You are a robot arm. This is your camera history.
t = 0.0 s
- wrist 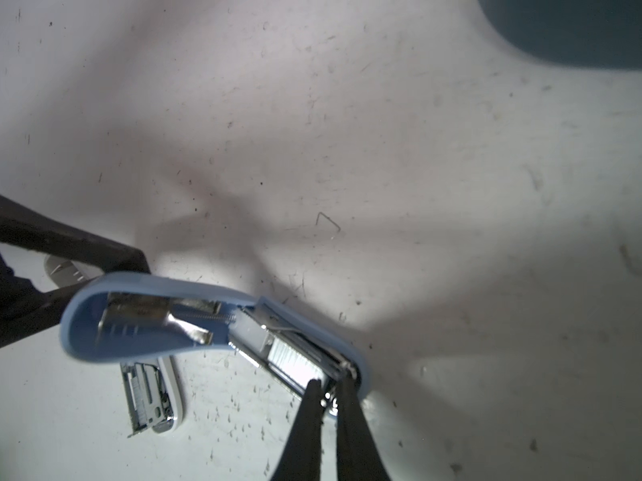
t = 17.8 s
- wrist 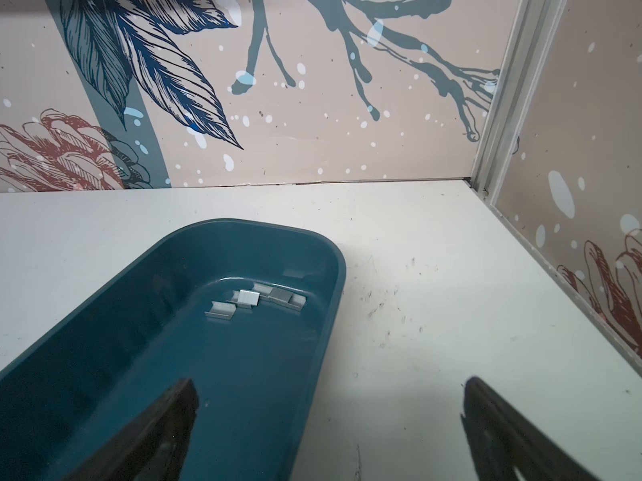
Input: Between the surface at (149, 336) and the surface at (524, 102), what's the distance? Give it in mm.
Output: 534
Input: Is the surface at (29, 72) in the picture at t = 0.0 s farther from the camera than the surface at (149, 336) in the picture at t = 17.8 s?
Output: yes
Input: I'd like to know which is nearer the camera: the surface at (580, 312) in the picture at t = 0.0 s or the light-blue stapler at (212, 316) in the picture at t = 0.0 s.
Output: surface at (580, 312) in the picture at t = 0.0 s
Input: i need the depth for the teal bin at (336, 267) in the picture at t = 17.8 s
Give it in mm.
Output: 208
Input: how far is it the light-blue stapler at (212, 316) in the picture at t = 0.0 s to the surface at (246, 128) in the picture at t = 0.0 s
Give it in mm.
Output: 87
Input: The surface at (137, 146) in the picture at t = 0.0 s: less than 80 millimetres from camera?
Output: no
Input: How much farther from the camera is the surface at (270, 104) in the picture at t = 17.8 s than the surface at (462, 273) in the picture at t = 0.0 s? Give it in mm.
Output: 344
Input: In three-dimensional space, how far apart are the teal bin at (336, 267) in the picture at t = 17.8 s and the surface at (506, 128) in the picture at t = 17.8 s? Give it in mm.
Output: 392
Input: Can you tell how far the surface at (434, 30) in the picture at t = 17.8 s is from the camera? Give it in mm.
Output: 372
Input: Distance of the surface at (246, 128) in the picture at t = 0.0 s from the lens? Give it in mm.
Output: 139
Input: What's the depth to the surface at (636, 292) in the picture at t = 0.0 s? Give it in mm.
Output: 71
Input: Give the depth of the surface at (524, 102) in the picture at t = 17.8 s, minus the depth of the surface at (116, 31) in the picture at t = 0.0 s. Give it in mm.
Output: 173
